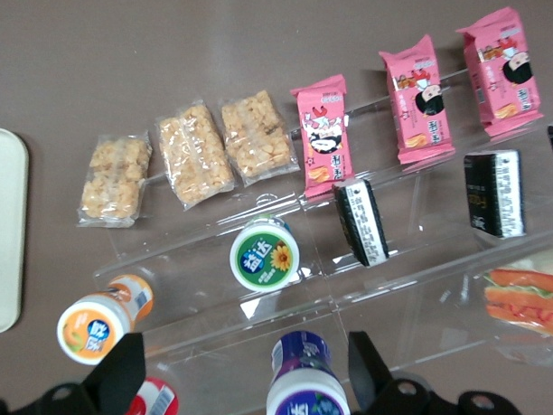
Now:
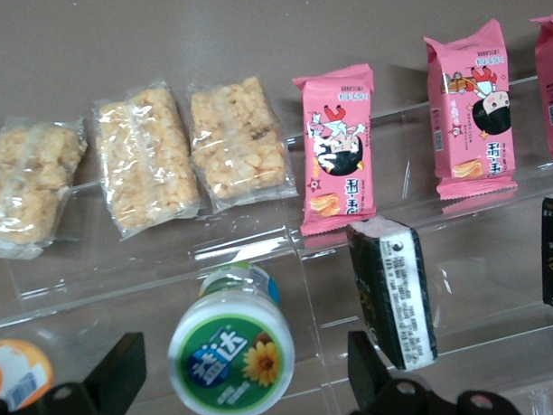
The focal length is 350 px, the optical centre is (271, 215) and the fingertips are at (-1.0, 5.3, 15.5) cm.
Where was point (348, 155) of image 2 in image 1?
[331, 139]
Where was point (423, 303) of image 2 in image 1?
[376, 224]
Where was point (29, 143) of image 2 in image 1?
[117, 151]
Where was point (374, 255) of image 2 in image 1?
[343, 197]
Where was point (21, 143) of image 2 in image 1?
[111, 152]
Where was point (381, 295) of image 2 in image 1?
[350, 221]
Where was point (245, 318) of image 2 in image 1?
[270, 233]
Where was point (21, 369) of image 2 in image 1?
[137, 289]
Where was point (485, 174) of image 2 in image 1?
[429, 143]
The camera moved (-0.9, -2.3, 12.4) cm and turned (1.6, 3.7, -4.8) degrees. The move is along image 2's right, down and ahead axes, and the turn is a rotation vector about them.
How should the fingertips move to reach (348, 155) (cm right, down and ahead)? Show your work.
Same point in image 1: (331, 139)
Lens distortion: small
Without the rotation = (331, 139) rotated by (-1.6, -3.7, 4.8) degrees = (313, 154)
Shift in x = 313 - 348 = -35 px
Pixels from centre = 313 - 271 = 42 px
Depth = (focal length * move right - pixels from centre * move ahead) / shift = (350 * (-0.9) - 42 * 12.4) / (-35) = (-315 - 520.8) / (-35) = -835.8 / (-35) = 23.9 cm
Right of the camera = (x - centre x) * depth / focal length = (348 - 271) * 23.9 / 350 = 5.3 cm
Down from the camera = (y - centre y) * depth / focal length = (155 - 215) * 23.9 / 350 = -4.1 cm
From the fingertips = (right, down, depth) - fingertips = (5.3, -4.1, 23.9) - (-1.0, 5.3, 15.5) = (6.3, -9.4, 8.4) cm
Would the fingertips close on that exact spot? no
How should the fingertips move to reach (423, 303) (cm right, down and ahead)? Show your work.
Same point in image 1: (376, 224)
Lens distortion: small
Without the rotation = (376, 224) rotated by (-1.6, -3.7, 4.8) degrees = (350, 241)
Shift in x = 350 - 423 = -73 px
Pixels from centre = 350 - 271 = 79 px
Depth = (focal length * move right - pixels from centre * move ahead) / shift = (350 * (-0.9) - 79 * 12.4) / (-73) = (-315 - 979.6) / (-73) = -1294.6 / (-73) = 17.7 cm
Right of the camera = (x - centre x) * depth / focal length = (423 - 271) * 17.7 / 350 = 7.7 cm
Down from the camera = (y - centre y) * depth / focal length = (303 - 215) * 17.7 / 350 = 4.5 cm
From the fingertips = (right, down, depth) - fingertips = (7.7, 4.5, 17.7) - (-1.0, 5.3, 15.5) = (8.7, -0.8, 2.2) cm
Would the fingertips close on that exact spot? no
